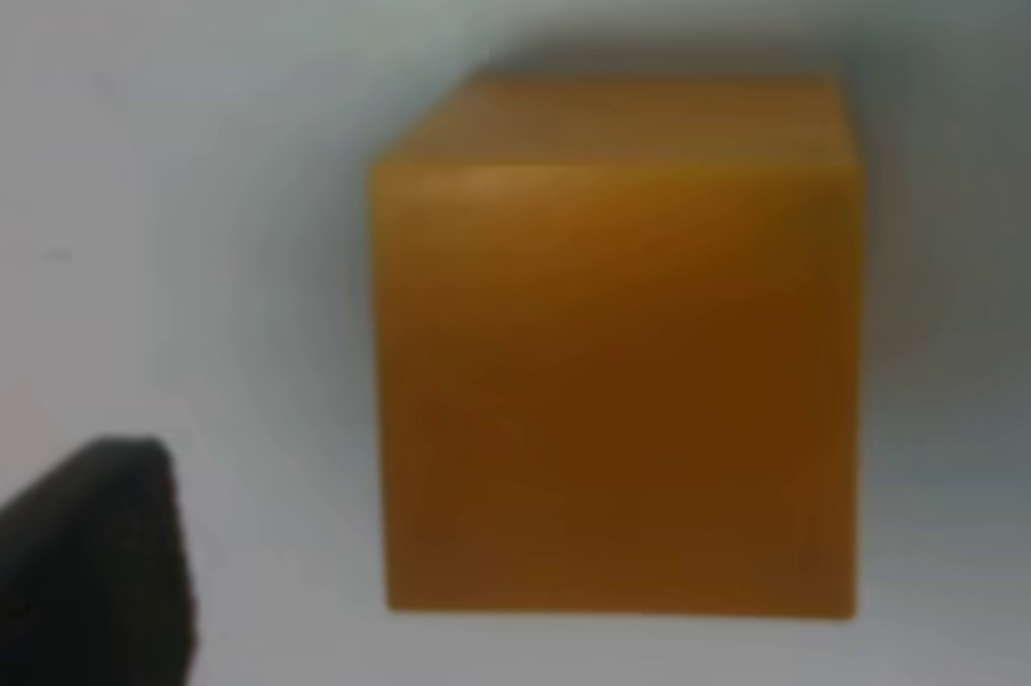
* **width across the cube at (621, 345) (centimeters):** 4.0
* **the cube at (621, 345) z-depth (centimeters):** 11.8
